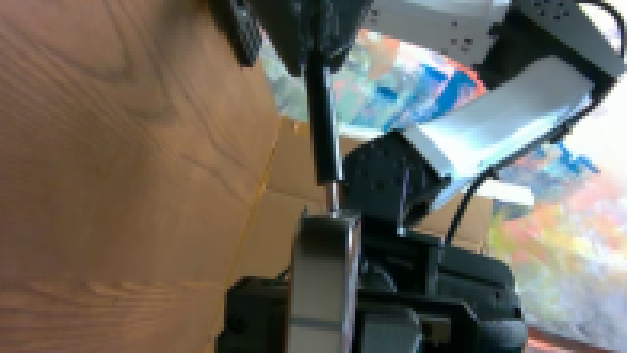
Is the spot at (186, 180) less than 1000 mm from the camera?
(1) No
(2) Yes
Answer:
2
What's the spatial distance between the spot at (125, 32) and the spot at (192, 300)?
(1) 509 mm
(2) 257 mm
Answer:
1
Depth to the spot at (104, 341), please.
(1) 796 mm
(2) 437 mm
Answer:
2
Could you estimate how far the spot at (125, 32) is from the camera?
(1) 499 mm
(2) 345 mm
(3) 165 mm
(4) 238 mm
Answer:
2
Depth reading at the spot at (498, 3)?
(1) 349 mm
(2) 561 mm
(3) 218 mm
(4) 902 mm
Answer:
1
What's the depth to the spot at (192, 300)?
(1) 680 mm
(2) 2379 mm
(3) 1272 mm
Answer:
1
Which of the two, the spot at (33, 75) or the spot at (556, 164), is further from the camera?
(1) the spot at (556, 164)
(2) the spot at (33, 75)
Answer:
1
